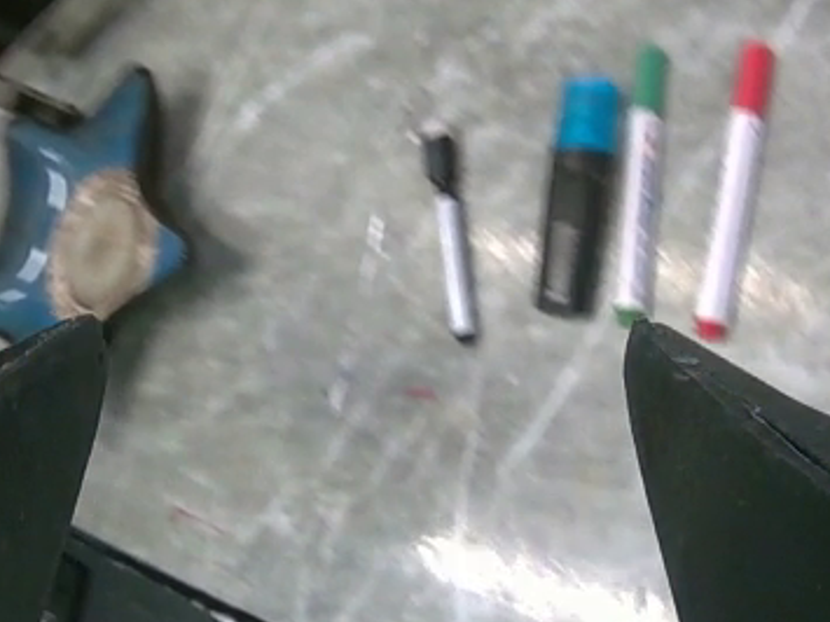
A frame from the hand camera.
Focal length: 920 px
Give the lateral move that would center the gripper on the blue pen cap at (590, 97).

Approximately 3.6 inches right.

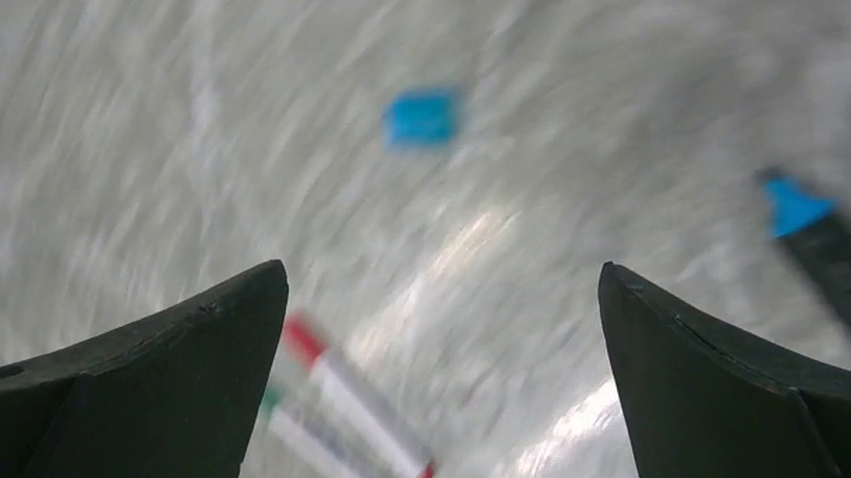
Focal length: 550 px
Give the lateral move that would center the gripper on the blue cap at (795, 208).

Approximately 5.7 inches right.

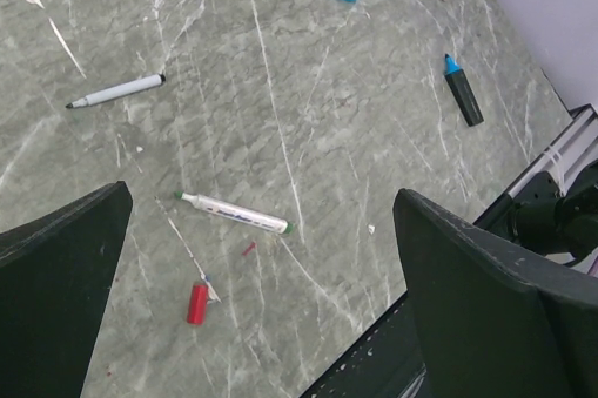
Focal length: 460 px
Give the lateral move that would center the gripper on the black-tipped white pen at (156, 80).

Approximately 4.2 inches left.

